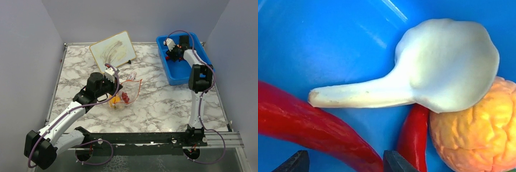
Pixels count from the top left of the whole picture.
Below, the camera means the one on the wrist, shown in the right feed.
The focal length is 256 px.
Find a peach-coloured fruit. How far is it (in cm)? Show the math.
Pixel: (486, 127)
Edge pixels: (474, 106), (508, 169)
Size in pixels = sqrt((508 - 474)**2 + (169 - 106)**2) = 72 px
Physical size ~ 4.3 cm
Depth = focal length * physical size / size in pixels = 256 * 4.3 / 72 = 15.3 cm
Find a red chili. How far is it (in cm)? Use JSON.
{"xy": [277, 115], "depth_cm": 12.8}
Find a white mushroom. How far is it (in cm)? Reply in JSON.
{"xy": [436, 67], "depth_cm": 14.6}
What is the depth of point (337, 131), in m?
0.144
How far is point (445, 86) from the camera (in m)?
0.143
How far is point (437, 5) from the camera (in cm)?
15.0
